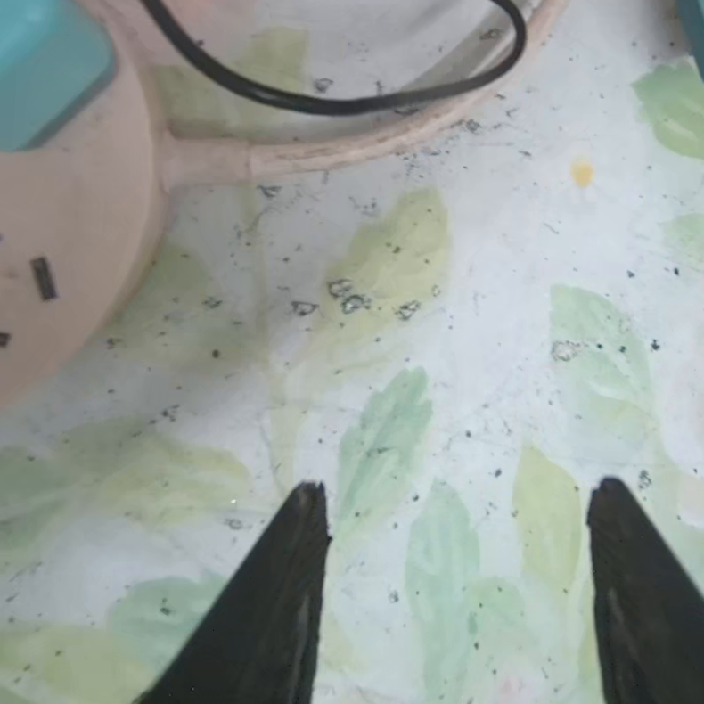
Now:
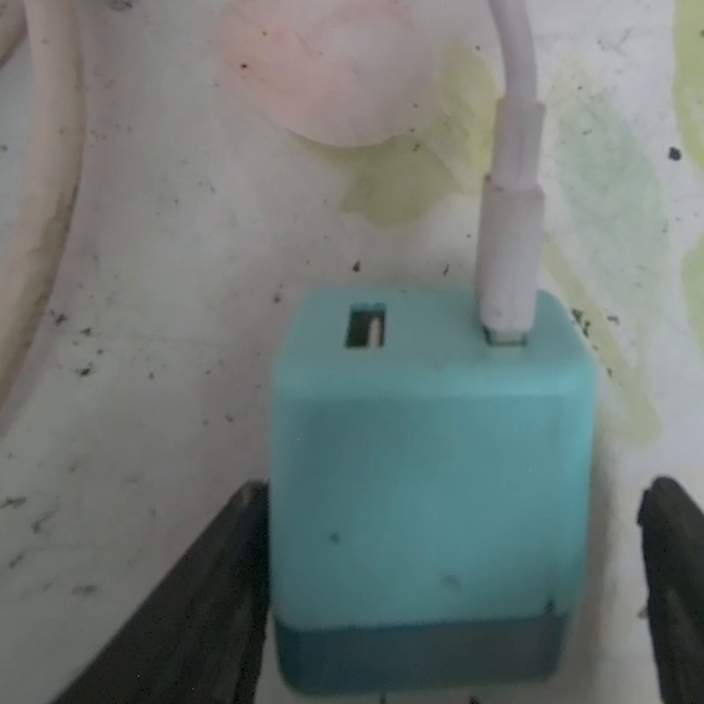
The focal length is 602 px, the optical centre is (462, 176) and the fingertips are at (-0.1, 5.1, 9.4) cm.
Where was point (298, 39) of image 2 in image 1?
out of view
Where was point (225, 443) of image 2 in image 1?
[597, 110]
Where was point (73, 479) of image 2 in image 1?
[528, 96]
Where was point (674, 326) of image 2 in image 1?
out of view
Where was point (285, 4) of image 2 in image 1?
out of view
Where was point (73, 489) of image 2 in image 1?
[527, 101]
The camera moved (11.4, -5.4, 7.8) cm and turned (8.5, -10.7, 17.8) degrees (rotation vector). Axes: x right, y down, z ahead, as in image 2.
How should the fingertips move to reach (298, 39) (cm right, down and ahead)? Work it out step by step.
In image 1: out of view, so can't triangulate
Depth ≈ 11.9 cm
Right of the camera ≈ -3.2 cm
Down from the camera ≈ -2.5 cm
Offset = (right, down, depth) - fingertips = (-3.2, -2.5, 11.9) - (-0.1, 5.1, 9.4) = (-3.1, -7.6, 2.5) cm
If I closed now, would that point be between the fingertips? no
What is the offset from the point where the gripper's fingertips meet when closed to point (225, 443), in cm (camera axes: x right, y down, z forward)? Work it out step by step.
In image 1: (597, 110)
Lens distortion: small
With the camera's turn undone = (597, 110) rotated by (-8.5, 10.7, -17.8) degrees = (703, 139)
Parallax in x = 703 - 225 = 478 px
Pixels from centre = 703 - 462 = 241 px
Depth = (focal length · move right - pixels from centre · move ahead) / parallax = (602 · 11.4 - 241 · 7.8) / 478 = (6862.8 - 1879.8) / 478 = 4983 / 478 = 10.4 cm
Right of the camera ≈ -4.1 cm
Down from the camera ≈ 4.3 cm
Offset = (right, down, depth) - fingertips = (-4.1, 4.3, 10.4) - (-0.1, 5.1, 9.4) = (-4.0, -0.8, 1.0) cm
If I closed now, would that point be between the fingertips? maybe
